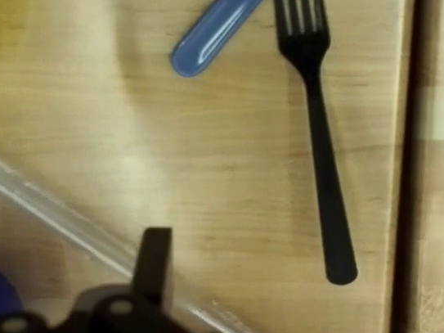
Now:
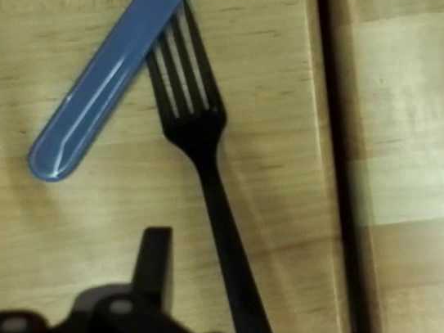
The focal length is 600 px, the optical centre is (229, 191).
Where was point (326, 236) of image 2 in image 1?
[391, 144]
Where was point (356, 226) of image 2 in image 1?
[416, 138]
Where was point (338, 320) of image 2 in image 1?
[391, 207]
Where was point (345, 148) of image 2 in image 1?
[419, 75]
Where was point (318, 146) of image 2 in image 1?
[399, 72]
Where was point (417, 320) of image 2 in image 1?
out of view
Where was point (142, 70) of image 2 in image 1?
out of view
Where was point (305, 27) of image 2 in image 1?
out of view
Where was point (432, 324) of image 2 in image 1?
out of view
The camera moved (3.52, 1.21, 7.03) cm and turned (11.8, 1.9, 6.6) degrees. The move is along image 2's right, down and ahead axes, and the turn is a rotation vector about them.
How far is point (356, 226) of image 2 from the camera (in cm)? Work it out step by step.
In image 1: (416, 138)
Lens distortion: small
Corrected for the turn = (416, 138) rotated by (-11.8, -1.9, -6.6) degrees = (394, 242)
Disparity in x = 394 - 356 = 38 px
Pixels from centre = 394 - 229 = 165 px
Depth = (focal length * move right - pixels from centre * move ahead) / disparity = (600 * 3.52 - 165 * 7.03) / 38 = (2112 - 1159.95) / 38 = 952.05 / 38 = 25.1 cm
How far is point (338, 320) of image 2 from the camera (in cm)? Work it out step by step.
In image 1: (391, 207)
Lens distortion: small
Corrected for the turn = (391, 207) rotated by (-11.8, -1.9, -6.6) degrees = (381, 314)
Disparity in x = 381 - 338 = 43 px
Pixels from centre = 381 - 229 = 152 px
Depth = (focal length * move right - pixels from centre * move ahead) / disparity = (600 * 3.52 - 152 * 7.03) / 43 = (2112 - 1068.56) / 43 = 1043.44 / 43 = 24.3 cm
